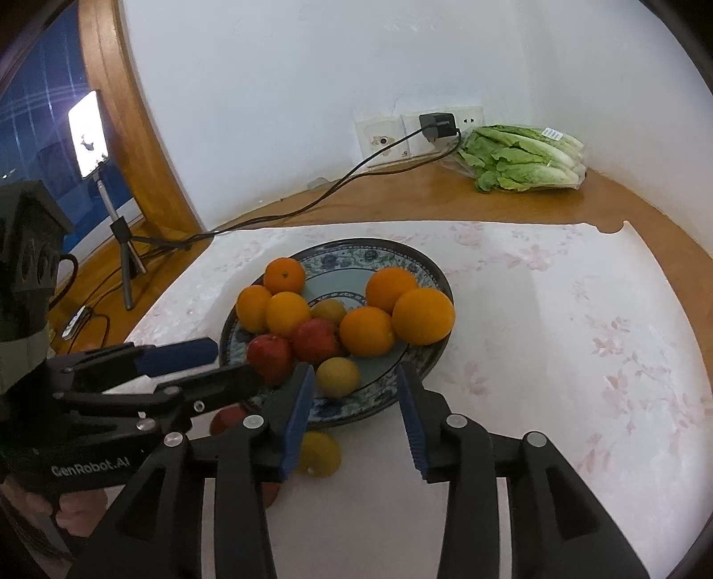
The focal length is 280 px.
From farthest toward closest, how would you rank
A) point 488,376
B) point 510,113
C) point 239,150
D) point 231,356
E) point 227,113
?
point 510,113, point 239,150, point 227,113, point 231,356, point 488,376

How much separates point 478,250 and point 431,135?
28.9 cm

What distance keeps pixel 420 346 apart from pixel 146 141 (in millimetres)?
519

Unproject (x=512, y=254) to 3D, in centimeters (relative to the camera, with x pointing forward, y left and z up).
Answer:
(21.8, -14.0, 4.0)

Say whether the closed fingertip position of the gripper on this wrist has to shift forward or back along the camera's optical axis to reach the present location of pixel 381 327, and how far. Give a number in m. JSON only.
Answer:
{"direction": "forward", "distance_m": 0.028}

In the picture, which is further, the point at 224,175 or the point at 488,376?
the point at 224,175

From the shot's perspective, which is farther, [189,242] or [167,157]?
[189,242]

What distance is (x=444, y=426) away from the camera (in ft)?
0.24

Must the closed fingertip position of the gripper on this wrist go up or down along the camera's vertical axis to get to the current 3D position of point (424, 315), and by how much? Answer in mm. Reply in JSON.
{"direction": "up", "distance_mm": 28}

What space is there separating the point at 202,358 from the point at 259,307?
0.06 metres

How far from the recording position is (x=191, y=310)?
27.4cm

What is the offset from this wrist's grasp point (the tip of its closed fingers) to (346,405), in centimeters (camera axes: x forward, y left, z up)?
(2.0, 0.7, -2.4)

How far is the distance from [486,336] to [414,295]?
63mm

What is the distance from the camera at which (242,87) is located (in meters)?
0.33

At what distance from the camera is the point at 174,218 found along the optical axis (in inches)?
16.50

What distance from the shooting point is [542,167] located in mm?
276

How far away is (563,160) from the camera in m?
0.26

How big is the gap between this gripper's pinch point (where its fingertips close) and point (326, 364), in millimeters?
30

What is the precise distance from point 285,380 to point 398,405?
72 millimetres

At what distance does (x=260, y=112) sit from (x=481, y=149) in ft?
1.19

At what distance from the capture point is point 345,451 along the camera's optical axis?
0.14 m

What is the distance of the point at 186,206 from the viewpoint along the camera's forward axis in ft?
1.38

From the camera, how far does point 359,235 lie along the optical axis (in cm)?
30.1

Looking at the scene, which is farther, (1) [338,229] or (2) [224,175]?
(2) [224,175]

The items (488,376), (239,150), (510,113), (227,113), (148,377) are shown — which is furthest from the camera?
(510,113)

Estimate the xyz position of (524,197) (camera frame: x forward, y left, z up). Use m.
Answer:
(0.297, -0.222, 0.134)

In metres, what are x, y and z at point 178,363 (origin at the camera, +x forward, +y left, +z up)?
(0.148, 0.115, -0.041)
